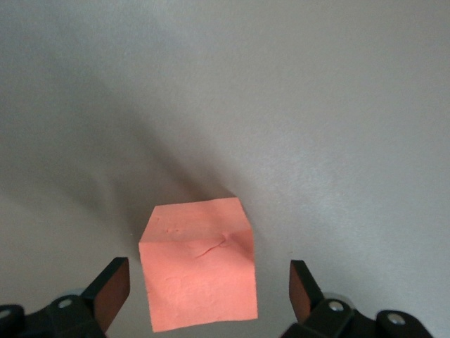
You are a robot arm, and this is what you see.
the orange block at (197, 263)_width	5 cm
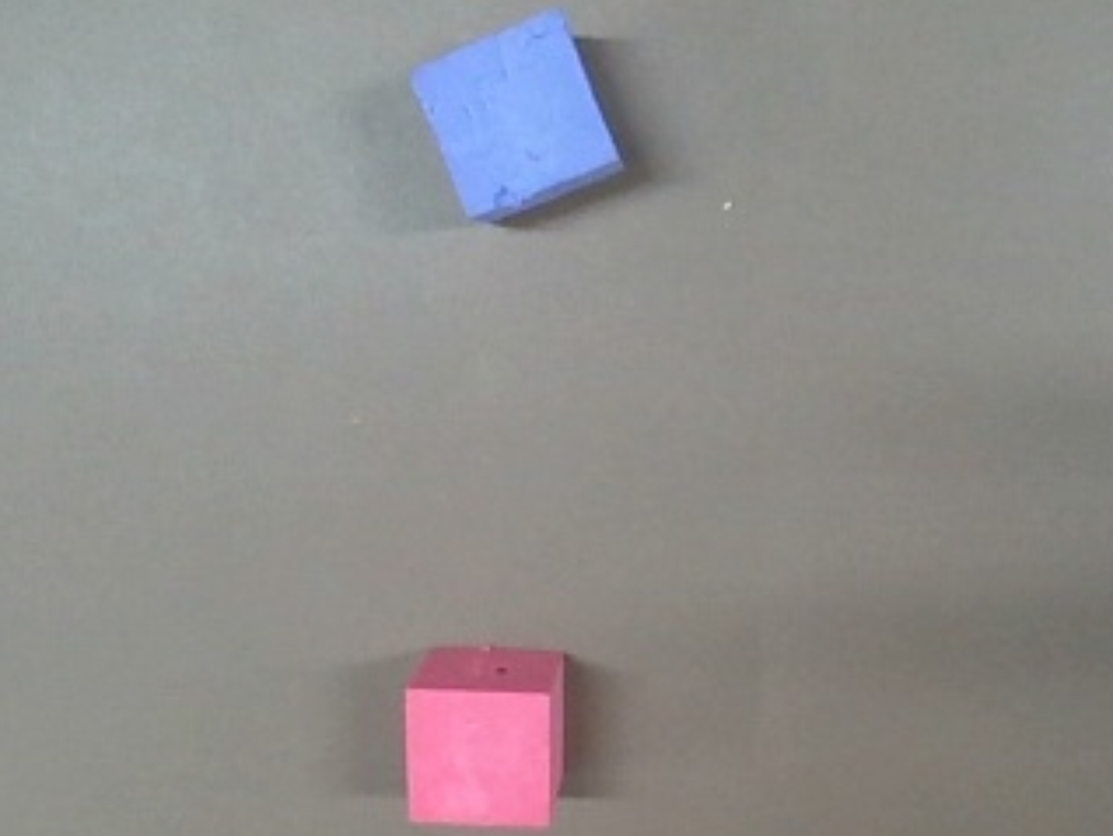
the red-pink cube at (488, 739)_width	7 cm
